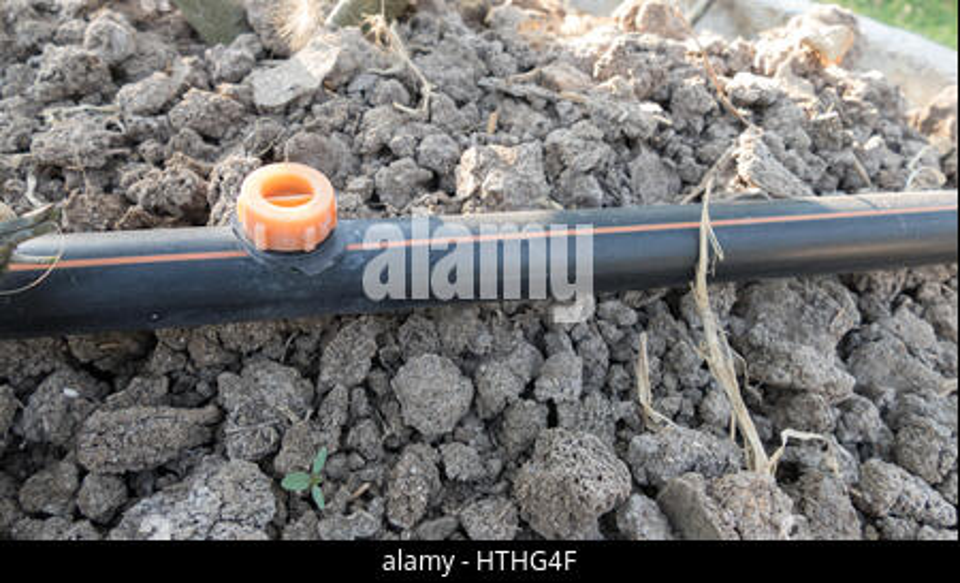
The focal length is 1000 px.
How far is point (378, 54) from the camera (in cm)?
39.4
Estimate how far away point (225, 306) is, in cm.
30.3
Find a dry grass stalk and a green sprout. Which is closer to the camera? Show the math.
Dry grass stalk: at (722, 347), depth: about 35.2 cm
Green sprout: at (308, 479), depth: about 30.2 cm
Comparison: 30.2 < 35.2
Closer to the camera: green sprout
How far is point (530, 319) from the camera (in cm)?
34.3
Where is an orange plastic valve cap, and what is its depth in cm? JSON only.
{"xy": [286, 208], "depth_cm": 29.4}
